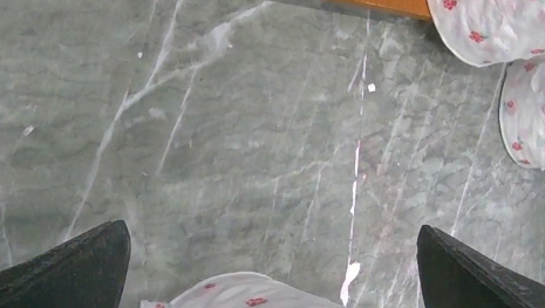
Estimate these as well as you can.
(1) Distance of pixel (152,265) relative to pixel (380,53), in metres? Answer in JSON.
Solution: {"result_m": 0.209}
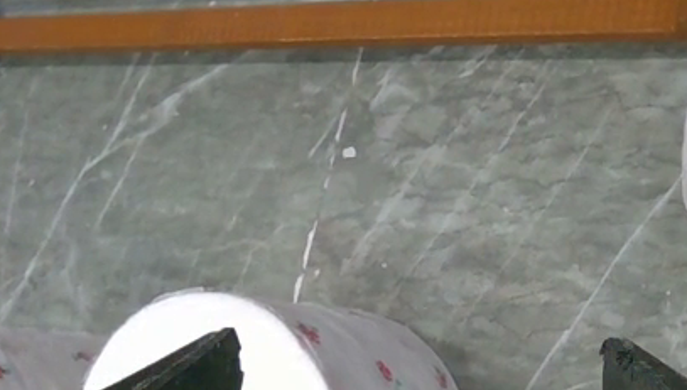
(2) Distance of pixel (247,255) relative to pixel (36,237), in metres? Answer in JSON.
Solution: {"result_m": 0.152}
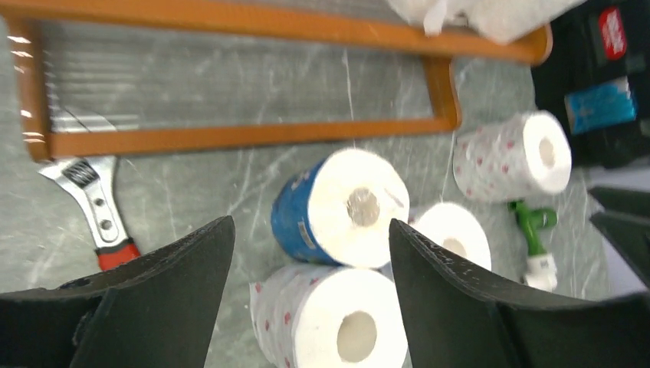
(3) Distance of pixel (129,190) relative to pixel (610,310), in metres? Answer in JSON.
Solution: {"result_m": 0.345}
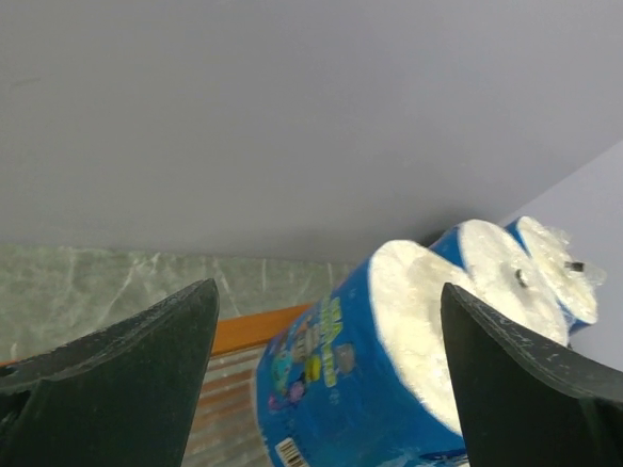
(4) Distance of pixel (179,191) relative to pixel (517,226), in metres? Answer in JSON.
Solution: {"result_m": 0.373}
